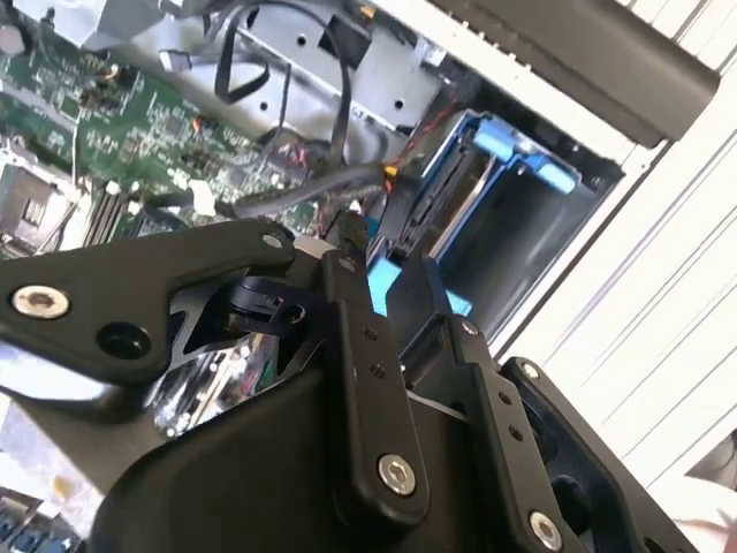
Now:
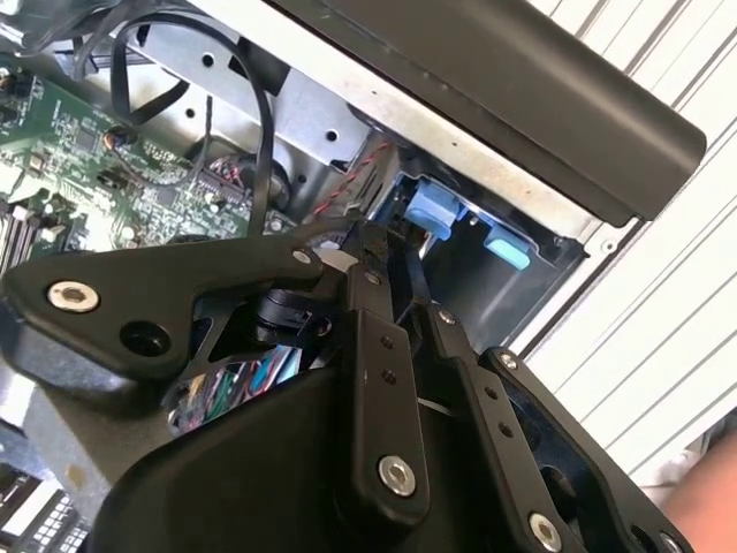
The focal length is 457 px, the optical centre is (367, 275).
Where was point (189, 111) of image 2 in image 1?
[263, 104]
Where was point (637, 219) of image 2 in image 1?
[666, 141]
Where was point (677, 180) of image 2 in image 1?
[697, 108]
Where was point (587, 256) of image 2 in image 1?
[624, 175]
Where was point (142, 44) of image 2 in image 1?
[249, 27]
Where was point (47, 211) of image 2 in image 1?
[134, 188]
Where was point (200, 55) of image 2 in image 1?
[296, 37]
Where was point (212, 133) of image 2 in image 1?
[283, 123]
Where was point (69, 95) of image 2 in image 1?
[165, 87]
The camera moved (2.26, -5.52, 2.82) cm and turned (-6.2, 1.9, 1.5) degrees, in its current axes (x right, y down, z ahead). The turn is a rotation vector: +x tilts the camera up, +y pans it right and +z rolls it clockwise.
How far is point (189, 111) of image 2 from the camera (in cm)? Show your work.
Same point in image 1: (263, 104)
Lens distortion: small
With the camera's turn undone = (263, 104) rotated by (6.2, -1.9, -1.5) degrees = (236, 46)
Shift in y = 46 - 111 = -65 px
Pixels from centre = 46 - 275 = -229 px
Depth = (focal length × move down - pixels from centre × move ahead) / shift = (457 × (-5.52) - (-229) × 2.82) / (-65) = (-2522.64 - (-645.78)) / (-65) = -1876.86 / (-65) = 28.9 cm
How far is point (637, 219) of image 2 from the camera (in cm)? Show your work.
Same point in image 1: (666, 141)
Lens distortion: small
With the camera's turn undone = (666, 141) rotated by (6.2, -1.9, -1.5) degrees = (652, 81)
Shift in y = 81 - 219 = -138 px
Pixels from centre = 81 - 275 = -194 px
Depth = (focal length × move down - pixels from centre × move ahead) / shift = (457 × (-5.52) - (-194) × 2.82) / (-138) = (-2522.64 - (-547.08)) / (-138) = -1975.56 / (-138) = 14.3 cm
